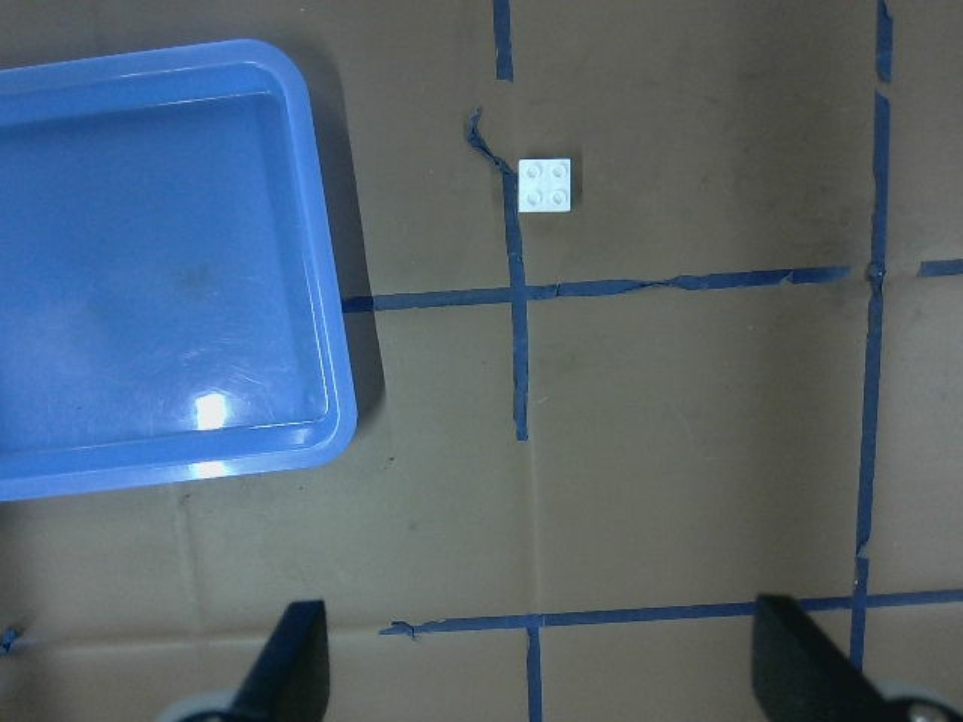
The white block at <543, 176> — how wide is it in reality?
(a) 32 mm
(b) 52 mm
a

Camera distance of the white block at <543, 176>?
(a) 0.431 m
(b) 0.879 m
a

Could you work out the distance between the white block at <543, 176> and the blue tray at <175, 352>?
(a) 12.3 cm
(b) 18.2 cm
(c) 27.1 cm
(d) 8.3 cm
c

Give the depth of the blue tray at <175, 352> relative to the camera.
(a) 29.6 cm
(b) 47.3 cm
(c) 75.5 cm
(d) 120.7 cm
b

